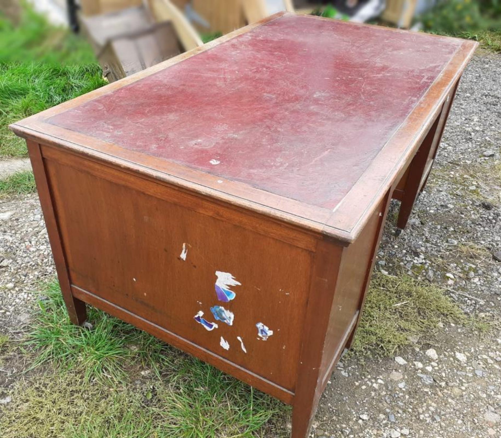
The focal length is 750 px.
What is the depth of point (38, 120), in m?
2.152
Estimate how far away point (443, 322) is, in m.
2.758
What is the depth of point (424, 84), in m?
2.489
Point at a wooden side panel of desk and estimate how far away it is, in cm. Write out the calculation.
Pixel: (174, 286)
Edge pixels: (48, 184), (300, 341)
Span in pixels = sqrt((300 - 48)**2 + (341 - 184)**2) = 297 px
Actual span ~ 83.5 cm
Depth = focal length * actual span / span in pixels = 750 * 83.5 / 297 = 210.9 cm
